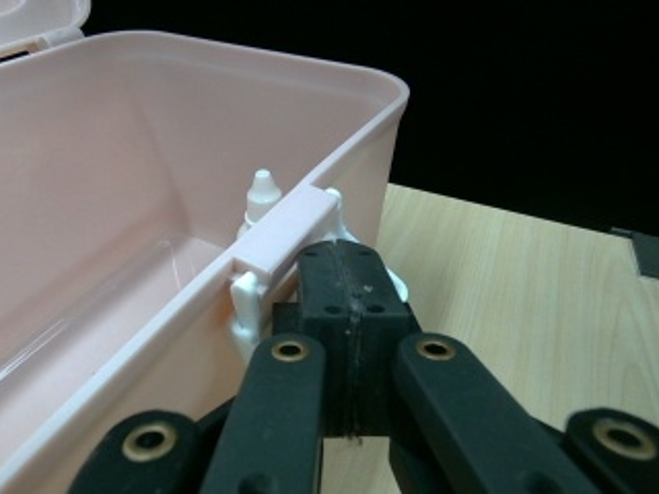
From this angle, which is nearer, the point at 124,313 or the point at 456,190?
the point at 124,313

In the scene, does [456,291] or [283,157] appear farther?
[456,291]

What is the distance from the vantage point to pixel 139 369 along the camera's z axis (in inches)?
2.64

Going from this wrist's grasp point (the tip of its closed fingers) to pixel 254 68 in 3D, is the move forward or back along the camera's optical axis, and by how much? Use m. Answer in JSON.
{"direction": "forward", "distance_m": 0.089}

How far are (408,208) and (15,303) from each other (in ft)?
0.829

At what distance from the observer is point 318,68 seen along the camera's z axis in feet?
0.619

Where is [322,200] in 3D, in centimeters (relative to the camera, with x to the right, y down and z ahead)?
(-0.2, -1.0, 9.4)

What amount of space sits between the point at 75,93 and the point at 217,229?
11.1cm

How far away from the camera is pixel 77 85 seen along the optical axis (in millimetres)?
201

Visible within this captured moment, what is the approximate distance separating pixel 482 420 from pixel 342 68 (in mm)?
160

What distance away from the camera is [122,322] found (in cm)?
23.1

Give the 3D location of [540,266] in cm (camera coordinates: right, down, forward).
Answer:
(13.2, 1.2, 28.9)

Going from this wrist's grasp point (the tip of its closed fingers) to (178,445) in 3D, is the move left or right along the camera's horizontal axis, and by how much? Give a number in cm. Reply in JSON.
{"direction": "left", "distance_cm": 2.0}

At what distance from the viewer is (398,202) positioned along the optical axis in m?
0.341

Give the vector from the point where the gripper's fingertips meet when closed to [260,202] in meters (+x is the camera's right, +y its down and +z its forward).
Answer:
(-0.029, -0.025, 0.064)

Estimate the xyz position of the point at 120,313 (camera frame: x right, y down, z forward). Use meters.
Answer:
(-0.114, 0.036, 0.235)

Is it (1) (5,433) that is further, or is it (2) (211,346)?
(1) (5,433)

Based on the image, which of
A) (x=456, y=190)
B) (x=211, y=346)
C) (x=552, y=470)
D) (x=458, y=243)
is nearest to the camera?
(x=552, y=470)

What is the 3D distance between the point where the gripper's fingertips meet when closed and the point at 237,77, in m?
0.138

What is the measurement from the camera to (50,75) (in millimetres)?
188

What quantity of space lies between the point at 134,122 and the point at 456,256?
0.209 meters

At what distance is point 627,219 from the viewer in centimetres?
64.7

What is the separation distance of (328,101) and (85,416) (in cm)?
16.3

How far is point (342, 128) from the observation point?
0.647 feet

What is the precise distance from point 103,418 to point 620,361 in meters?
0.251

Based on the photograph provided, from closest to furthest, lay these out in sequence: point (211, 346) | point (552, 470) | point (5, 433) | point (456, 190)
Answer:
point (552, 470)
point (211, 346)
point (5, 433)
point (456, 190)

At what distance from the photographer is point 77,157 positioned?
211 mm
